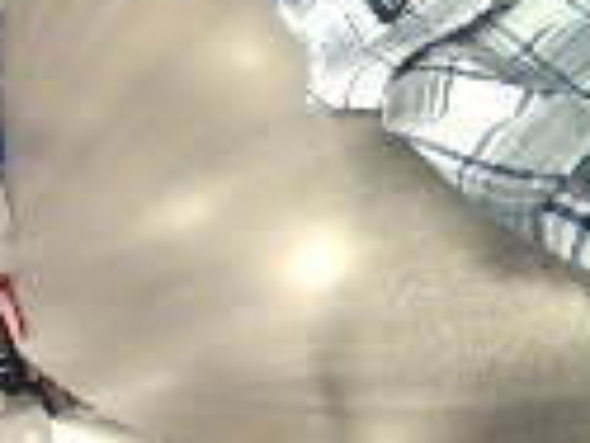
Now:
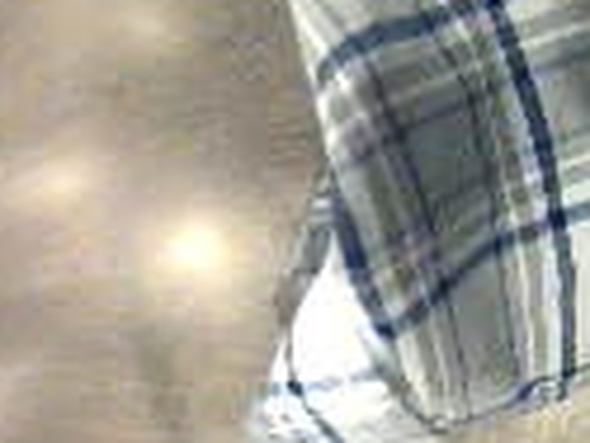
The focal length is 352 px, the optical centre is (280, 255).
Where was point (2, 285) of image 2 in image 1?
[192, 262]
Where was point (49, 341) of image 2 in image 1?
[227, 295]
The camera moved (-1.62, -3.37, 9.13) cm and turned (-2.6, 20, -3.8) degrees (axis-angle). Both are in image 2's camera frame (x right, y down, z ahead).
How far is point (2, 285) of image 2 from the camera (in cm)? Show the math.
Same point in image 1: (192, 262)
Lens distortion: too large to triangulate
Depth ≈ 17.8 cm
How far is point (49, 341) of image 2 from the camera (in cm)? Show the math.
Same point in image 1: (227, 295)
Lens distortion: too large to triangulate
Depth ≈ 17.4 cm
